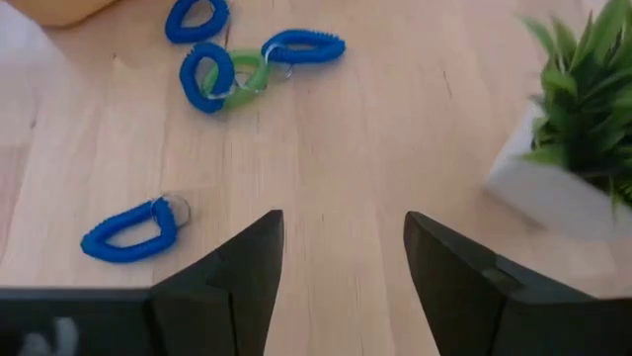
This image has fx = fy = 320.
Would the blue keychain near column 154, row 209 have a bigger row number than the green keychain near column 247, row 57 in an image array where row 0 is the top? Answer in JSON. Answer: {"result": "yes"}
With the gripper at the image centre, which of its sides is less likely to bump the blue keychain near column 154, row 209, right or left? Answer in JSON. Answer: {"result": "right"}
